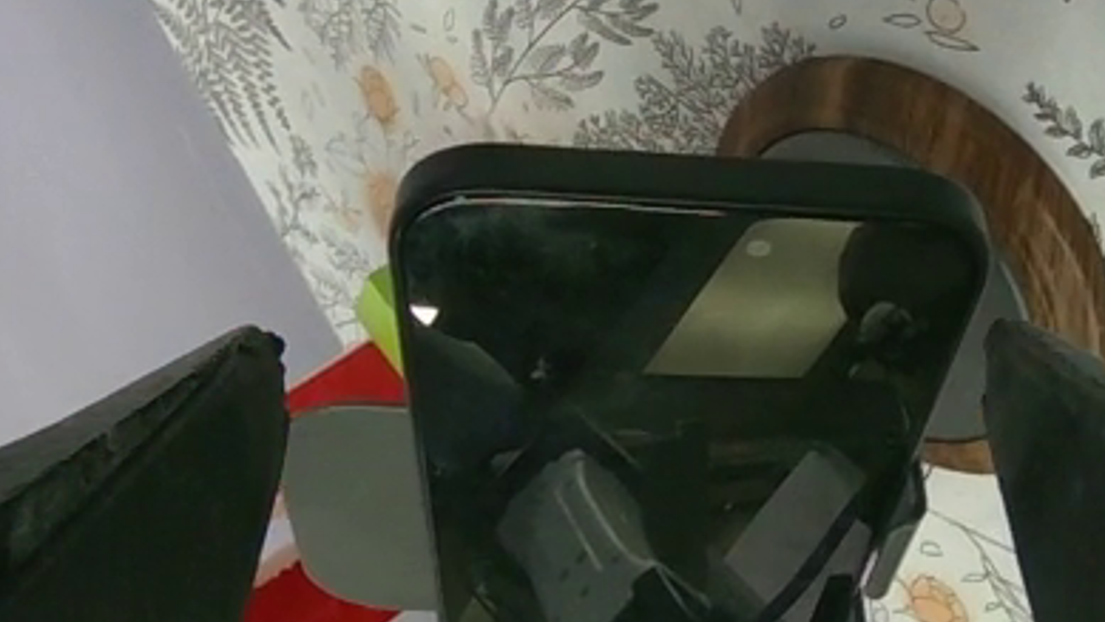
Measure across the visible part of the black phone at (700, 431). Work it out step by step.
Physical size ≈ 6.8 cm
Opposite edges: (413, 418), (918, 442)
Apparent size = √((918 - 413)² + (442 - 418)²) = 506 px
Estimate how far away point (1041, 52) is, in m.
0.203
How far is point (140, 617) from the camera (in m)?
0.106
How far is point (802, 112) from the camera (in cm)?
23.8
